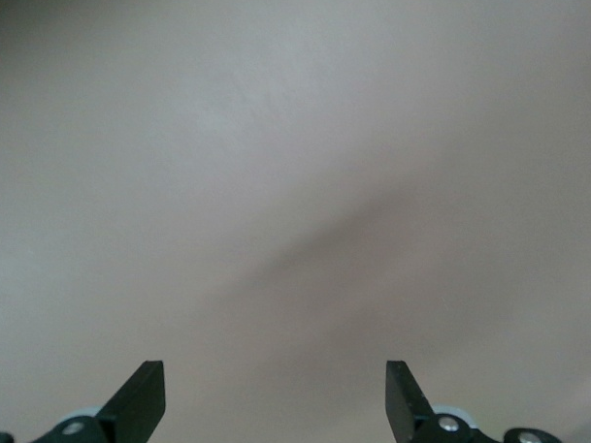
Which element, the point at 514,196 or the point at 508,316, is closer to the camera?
the point at 514,196

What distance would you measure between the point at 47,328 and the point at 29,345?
0.04 meters

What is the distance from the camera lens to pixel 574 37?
1.610 ft

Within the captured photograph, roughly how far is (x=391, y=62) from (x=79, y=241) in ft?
1.64

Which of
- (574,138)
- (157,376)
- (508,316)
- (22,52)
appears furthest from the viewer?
(508,316)

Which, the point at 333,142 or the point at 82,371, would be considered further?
the point at 82,371

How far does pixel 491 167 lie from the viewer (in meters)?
0.53

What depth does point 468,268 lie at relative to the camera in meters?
0.56

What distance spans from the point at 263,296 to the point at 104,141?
31.1 cm

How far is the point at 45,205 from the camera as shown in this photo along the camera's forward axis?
527 millimetres

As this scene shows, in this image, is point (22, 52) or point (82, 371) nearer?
point (22, 52)

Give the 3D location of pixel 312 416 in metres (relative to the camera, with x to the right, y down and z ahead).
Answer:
(0.029, 0.324, 0.619)

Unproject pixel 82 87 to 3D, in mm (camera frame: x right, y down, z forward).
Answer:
(-278, -175, 492)

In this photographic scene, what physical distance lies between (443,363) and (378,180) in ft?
1.05

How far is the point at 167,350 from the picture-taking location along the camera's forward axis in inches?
23.03

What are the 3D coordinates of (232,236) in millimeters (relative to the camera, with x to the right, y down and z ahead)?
(-91, 21, 544)

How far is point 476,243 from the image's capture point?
1.822 ft

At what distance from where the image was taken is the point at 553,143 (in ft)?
1.72

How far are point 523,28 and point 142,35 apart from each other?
49.5 centimetres

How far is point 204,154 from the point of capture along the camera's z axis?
20.33 inches

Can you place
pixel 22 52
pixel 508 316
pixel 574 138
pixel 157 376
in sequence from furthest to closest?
pixel 508 316 → pixel 574 138 → pixel 22 52 → pixel 157 376

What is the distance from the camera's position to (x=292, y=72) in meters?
0.49

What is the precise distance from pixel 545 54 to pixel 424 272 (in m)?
0.34
